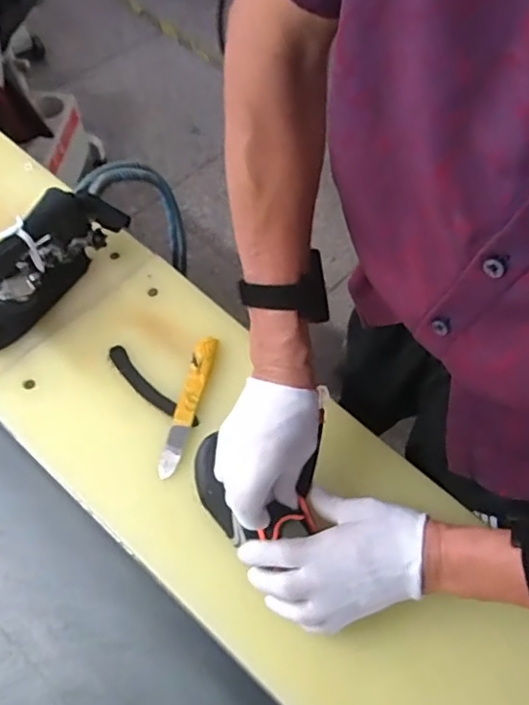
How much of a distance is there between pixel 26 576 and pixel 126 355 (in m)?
0.256

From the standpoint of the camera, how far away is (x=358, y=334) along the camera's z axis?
0.701m

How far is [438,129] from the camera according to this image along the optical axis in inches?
10.87

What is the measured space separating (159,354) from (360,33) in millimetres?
451

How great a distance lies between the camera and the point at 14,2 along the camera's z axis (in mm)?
1186

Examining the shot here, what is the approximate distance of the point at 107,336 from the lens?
666mm

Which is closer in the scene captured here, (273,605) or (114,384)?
(273,605)

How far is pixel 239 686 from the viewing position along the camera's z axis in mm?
547

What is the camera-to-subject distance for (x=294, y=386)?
478mm

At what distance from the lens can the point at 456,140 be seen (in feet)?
0.881

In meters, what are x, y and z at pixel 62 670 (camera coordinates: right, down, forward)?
(-0.196, 0.312, 0.548)

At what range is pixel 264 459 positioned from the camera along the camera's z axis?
45.6 centimetres

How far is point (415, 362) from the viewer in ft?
1.800

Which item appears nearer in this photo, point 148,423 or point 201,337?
point 148,423

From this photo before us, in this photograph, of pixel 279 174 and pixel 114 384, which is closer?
pixel 279 174

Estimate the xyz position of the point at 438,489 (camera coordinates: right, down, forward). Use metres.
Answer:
(0.192, 0.152, 0.599)

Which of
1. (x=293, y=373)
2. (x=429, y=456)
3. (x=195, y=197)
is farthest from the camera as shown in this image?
(x=195, y=197)

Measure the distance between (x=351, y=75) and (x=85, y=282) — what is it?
47.2cm

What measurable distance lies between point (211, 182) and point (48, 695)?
151.3cm

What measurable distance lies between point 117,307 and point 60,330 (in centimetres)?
7.0

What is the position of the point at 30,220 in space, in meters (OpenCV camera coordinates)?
(-0.251, -0.141, 0.616)

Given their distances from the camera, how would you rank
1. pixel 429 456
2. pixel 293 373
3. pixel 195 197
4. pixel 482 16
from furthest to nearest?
1. pixel 195 197
2. pixel 429 456
3. pixel 293 373
4. pixel 482 16

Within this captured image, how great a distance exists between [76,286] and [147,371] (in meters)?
0.140
